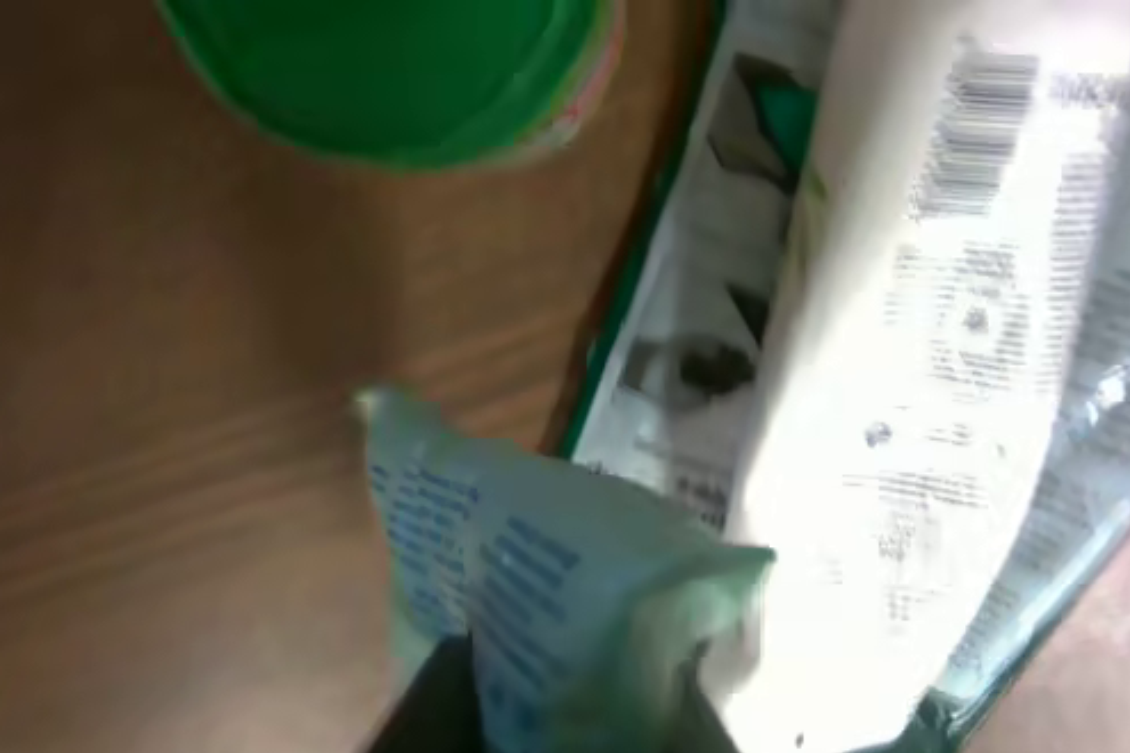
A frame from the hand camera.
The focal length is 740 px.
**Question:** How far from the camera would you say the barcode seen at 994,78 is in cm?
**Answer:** Approx. 12.1 centimetres.

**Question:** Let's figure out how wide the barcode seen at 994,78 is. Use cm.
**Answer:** Approx. 1.3 centimetres.

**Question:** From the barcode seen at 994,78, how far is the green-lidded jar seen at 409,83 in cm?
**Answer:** Approx. 9.5 centimetres.

